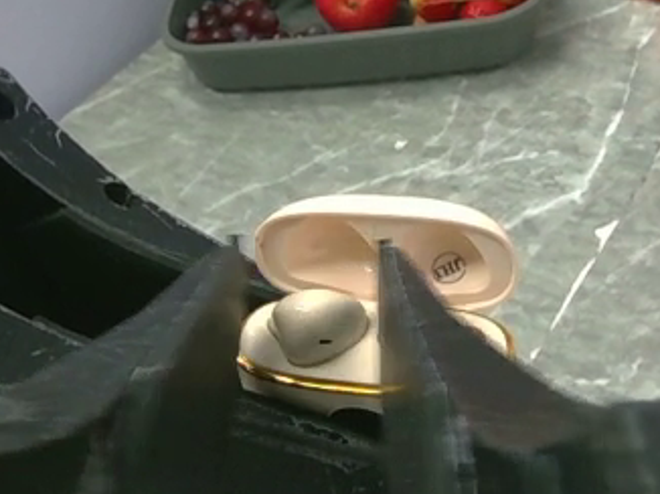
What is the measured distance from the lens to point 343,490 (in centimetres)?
15.3

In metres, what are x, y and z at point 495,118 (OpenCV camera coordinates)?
(0.131, -0.103, 0.628)

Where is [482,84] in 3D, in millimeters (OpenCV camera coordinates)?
(128, -137, 658)

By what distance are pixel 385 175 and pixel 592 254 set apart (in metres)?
0.17

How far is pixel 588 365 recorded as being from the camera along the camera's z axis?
473mm

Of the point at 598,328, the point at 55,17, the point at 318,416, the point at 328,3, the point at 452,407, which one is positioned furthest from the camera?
the point at 55,17

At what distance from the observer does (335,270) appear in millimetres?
167

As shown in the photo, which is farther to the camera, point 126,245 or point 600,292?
point 600,292

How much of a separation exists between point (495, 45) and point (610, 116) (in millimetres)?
109

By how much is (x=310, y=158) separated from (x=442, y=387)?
567 millimetres

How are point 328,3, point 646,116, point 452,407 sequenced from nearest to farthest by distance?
point 452,407 < point 646,116 < point 328,3

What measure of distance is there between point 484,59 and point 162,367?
605 millimetres

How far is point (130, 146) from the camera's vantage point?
70.6 cm

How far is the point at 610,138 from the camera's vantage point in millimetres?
587

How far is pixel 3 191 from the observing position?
170 millimetres

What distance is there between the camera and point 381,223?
0.16m

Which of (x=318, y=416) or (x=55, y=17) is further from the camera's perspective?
(x=55, y=17)

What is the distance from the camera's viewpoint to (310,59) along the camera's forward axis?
666 mm

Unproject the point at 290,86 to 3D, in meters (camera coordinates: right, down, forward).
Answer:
(-0.035, -0.145, 0.705)

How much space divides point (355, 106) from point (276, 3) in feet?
0.59

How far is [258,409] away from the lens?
0.15 metres

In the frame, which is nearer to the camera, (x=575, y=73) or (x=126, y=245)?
(x=126, y=245)

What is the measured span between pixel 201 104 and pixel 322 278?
1.924 feet
